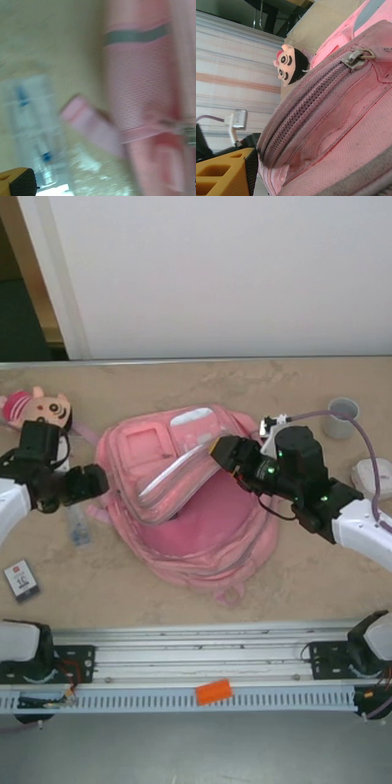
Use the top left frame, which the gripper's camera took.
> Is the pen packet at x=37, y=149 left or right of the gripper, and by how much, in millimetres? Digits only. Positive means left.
71
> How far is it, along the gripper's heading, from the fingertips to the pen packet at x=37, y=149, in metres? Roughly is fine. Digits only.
0.08
